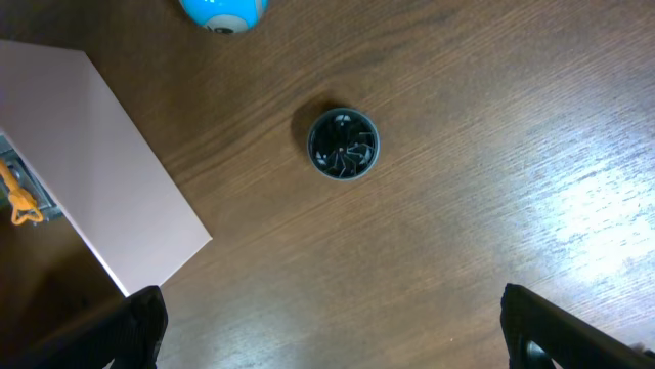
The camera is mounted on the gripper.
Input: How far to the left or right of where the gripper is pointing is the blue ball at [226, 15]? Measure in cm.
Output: Left 6 centimeters
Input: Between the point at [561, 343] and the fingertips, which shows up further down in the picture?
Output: The point at [561, 343]
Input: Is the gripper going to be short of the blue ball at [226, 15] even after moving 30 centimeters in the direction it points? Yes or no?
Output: No
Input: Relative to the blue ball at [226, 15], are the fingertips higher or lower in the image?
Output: Lower
